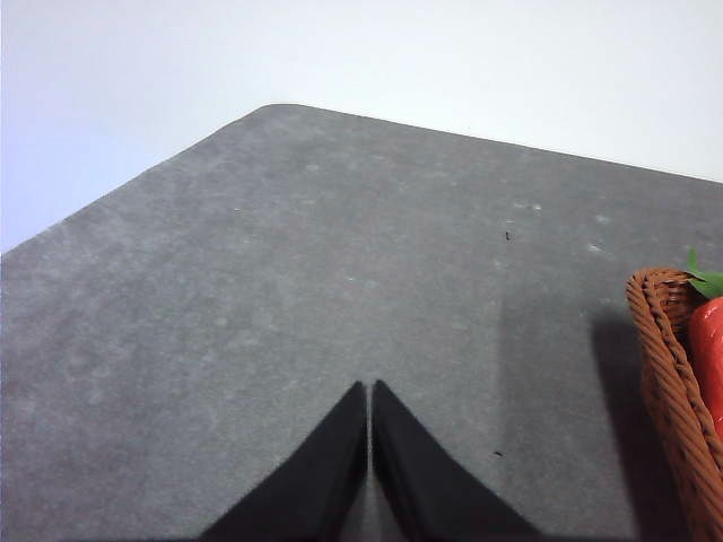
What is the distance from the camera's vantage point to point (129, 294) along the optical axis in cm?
34.3

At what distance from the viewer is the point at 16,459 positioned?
0.232 metres

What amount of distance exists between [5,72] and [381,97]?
599mm

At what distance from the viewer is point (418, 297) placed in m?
0.380

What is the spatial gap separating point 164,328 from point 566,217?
0.404 m

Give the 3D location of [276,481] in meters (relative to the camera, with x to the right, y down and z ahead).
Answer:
(-0.016, 0.034, 0.082)

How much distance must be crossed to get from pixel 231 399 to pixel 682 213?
0.536 meters

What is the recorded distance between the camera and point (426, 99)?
719 millimetres

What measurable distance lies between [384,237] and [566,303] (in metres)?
0.159

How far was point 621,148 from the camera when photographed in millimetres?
702

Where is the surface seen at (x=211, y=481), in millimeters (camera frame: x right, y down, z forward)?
(-75, 96, 235)

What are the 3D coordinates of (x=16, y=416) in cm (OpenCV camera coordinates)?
(-17.6, 7.1, 25.1)

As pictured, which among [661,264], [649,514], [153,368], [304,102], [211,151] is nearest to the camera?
[649,514]

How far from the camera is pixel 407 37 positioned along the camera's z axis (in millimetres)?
683

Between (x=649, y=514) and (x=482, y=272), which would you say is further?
(x=482, y=272)

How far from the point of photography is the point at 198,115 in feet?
2.605

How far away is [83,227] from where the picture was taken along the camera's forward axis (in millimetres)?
405

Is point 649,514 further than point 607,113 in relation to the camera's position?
No

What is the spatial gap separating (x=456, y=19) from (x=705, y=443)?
23.68 inches

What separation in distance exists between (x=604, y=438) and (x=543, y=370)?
0.179ft

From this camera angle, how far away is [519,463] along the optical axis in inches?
10.41

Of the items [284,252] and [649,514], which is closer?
[649,514]

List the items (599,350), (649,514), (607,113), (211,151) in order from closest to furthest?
(649,514) < (599,350) < (211,151) < (607,113)
